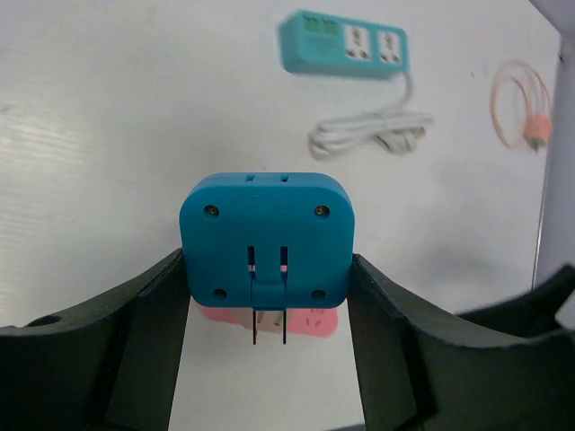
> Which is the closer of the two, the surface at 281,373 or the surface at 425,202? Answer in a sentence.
In the comparison between the surface at 281,373 and the surface at 425,202, the closer to the camera is the surface at 281,373.
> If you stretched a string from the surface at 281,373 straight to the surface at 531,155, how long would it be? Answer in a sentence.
The real-world distance between the surface at 281,373 and the surface at 531,155 is approximately 59.7 cm.
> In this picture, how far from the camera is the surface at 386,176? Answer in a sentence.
From the lens, the surface at 386,176 is about 44.1 cm away.
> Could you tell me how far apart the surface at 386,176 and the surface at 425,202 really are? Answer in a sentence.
distance from the surface at 386,176 to the surface at 425,202 is roughly 8.4 cm
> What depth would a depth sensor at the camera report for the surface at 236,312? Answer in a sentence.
The surface at 236,312 appears at a camera distance of 34.1 cm.
